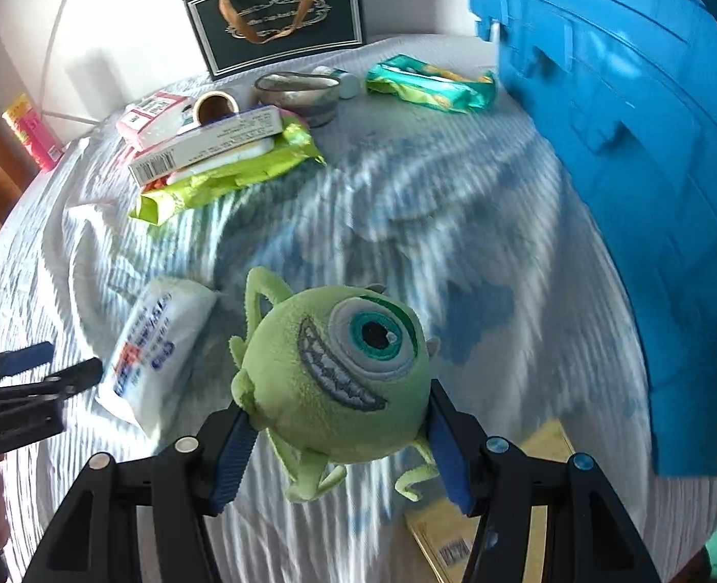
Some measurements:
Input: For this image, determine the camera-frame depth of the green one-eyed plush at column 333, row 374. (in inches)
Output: About 3.3in
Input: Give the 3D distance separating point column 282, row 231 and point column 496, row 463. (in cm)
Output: About 20.4cm
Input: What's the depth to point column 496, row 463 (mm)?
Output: About 65mm
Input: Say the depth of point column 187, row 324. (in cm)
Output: About 17.5cm
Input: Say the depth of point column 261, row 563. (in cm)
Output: About 11.9cm
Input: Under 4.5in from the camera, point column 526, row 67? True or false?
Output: False
